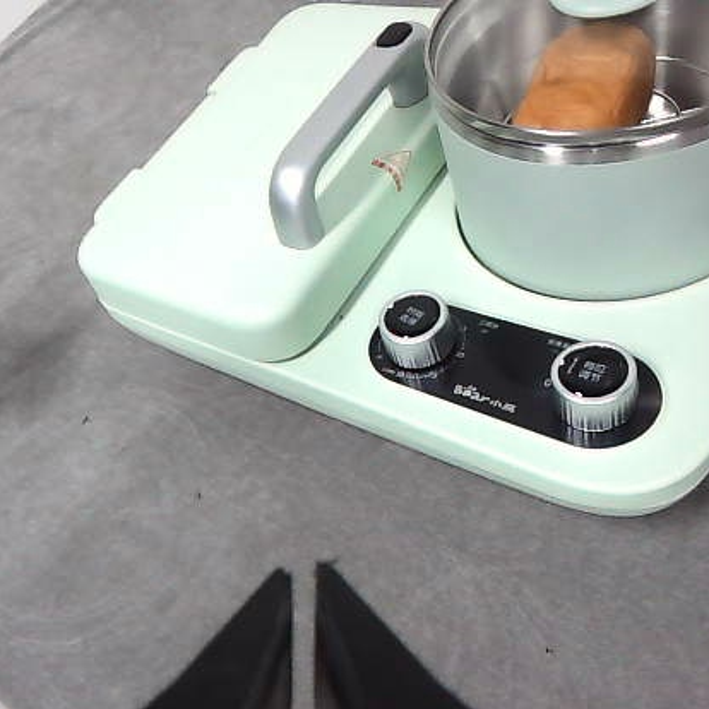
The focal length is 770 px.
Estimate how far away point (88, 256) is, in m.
0.448
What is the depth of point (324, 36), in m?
0.491
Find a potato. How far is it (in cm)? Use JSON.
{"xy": [581, 81], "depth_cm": 31.9}
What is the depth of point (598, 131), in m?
0.287
